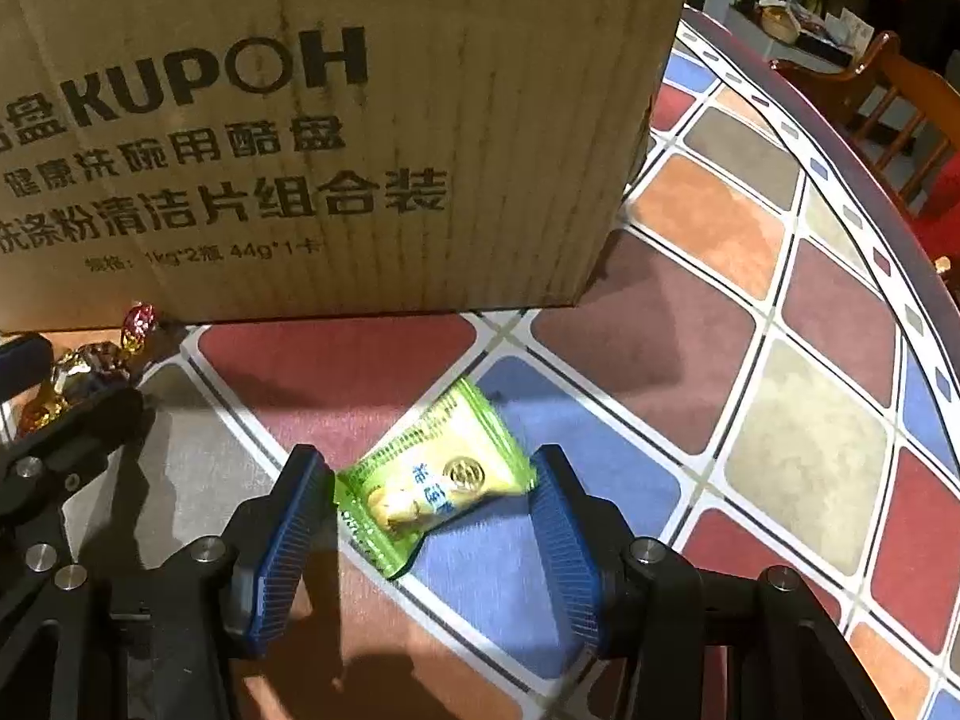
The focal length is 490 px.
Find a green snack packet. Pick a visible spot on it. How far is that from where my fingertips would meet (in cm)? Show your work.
Where the fingertips would meet: pixel (430, 459), depth ≈ 12.9 cm
Green snack packet: pixel (456, 459), depth ≈ 11.8 cm
Ahead = object depth − fingertip depth = 11.8 − 12.9 = -1.1 cm
Right of the fingertips ≈ 0.6 cm
Down from the fingertips ≈ -0.3 cm
Straight-line distance = √(ahead² + right² + down²) = √((-1.1)² + 0.6² + (-0.3)²) = 1.3 cm
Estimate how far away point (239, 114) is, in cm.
9.0
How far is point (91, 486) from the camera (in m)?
0.12
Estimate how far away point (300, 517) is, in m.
0.10
